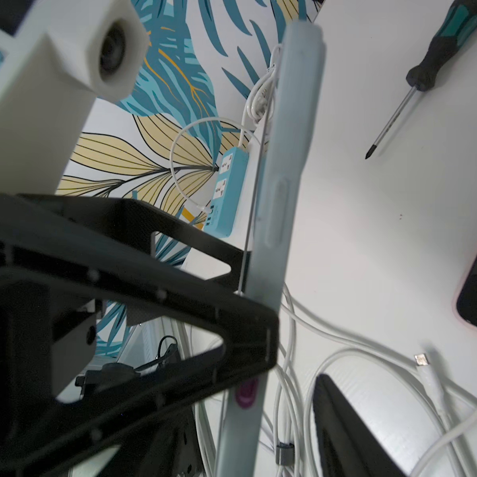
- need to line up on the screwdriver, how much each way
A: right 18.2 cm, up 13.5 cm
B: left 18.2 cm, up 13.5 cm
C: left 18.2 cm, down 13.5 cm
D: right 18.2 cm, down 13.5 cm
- A
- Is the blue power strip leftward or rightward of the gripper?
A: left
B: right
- A
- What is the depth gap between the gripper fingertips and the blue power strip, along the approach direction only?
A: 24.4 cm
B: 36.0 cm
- B
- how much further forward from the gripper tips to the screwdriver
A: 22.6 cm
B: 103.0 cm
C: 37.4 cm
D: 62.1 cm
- A
